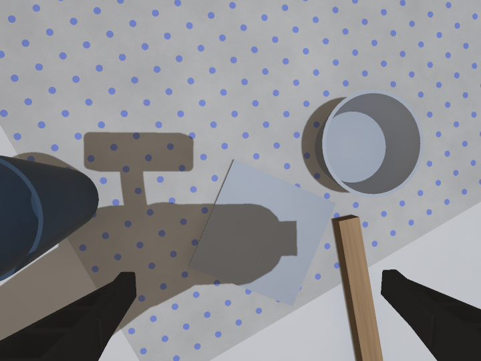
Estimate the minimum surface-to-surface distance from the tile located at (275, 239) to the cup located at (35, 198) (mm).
81 millimeters.
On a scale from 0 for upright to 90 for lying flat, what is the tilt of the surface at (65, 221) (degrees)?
5 degrees.
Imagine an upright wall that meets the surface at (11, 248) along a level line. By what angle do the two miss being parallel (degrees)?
5 degrees.
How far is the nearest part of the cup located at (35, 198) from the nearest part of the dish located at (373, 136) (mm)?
163 millimeters.
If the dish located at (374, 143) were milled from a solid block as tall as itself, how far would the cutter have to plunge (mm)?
31 millimeters.
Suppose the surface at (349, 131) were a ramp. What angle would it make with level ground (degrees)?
0 degrees.
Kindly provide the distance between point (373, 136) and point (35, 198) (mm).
238 millimeters.
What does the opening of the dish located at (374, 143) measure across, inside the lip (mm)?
73 millimeters.
